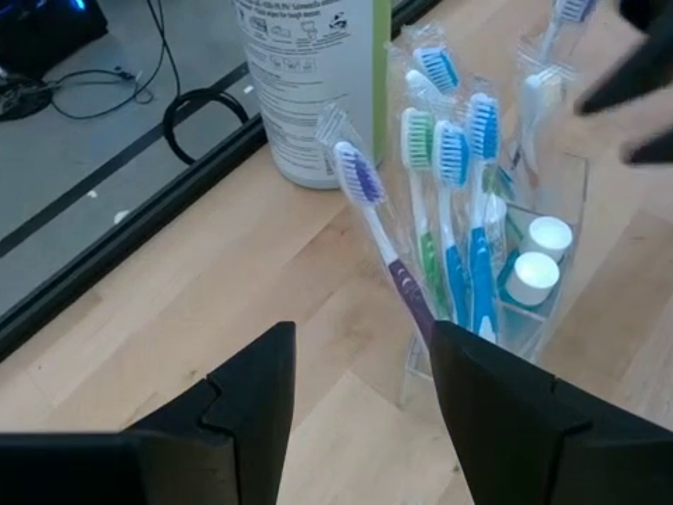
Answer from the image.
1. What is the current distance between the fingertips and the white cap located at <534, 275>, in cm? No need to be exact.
It measures 16 centimetres.
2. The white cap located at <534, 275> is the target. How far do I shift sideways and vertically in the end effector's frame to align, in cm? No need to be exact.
The sideways and vertical offset from the gripper's axis to the white cap located at <534, 275> is 10 centimetres right and 3 centimetres down.
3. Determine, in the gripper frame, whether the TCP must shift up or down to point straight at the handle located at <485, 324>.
In gripper coordinates, pointing straight at the handle located at <485, 324> requires the gripper to move down.
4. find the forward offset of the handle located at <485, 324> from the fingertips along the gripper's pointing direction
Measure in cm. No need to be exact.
Around 12 centimetres forward.
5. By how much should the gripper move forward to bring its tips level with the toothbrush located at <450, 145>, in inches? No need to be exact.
About 5 inches.
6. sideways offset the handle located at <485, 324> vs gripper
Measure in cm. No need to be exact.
It's 8 centimetres right.
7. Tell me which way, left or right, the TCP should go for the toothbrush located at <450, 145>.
Right.
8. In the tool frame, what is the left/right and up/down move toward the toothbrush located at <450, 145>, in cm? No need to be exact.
It's 5 centimetres right and 3 centimetres up in the gripper's frame.
